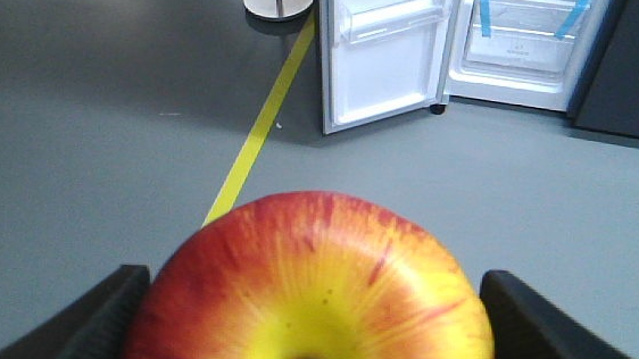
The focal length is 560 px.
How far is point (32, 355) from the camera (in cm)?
8.4
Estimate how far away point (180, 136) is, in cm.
172.5
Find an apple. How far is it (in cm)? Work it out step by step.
Position in the image: (313, 327)
Edge pixels: (131, 325), (489, 325)
Span in pixels = 489 - 131 = 358 px
True span ≈ 6.5 cm
Distance from the camera = focal length * true span / span in pixels = 560 * 6.5 / 358 = 10.2 cm
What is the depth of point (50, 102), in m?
1.87
